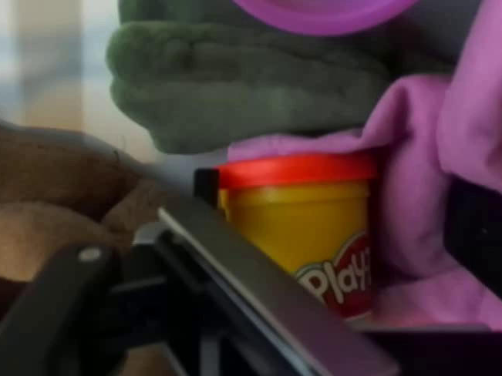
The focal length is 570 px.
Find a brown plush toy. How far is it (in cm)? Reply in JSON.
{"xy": [28, 195], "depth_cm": 19.1}
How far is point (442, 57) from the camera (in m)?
0.17
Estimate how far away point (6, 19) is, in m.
0.18
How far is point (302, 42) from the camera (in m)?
0.16
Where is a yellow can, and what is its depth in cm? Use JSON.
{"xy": [295, 196], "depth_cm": 14.4}
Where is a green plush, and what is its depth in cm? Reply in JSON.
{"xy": [217, 83], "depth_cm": 15.7}
